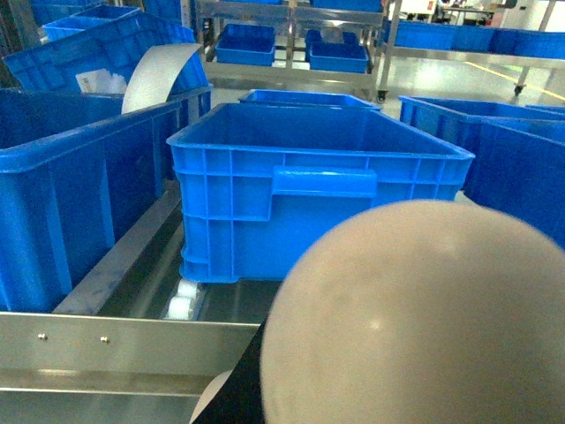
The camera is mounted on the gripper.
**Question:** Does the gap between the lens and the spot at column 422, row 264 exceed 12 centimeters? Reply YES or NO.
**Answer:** NO

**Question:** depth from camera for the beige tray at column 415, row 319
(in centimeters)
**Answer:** 6.3 centimeters

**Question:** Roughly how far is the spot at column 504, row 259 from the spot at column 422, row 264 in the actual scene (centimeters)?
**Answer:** 1.6 centimeters

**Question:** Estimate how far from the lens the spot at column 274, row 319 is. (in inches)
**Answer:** 3.3 inches

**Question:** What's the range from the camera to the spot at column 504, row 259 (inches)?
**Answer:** 2.7 inches

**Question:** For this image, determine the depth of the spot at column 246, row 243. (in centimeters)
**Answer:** 39.5 centimeters

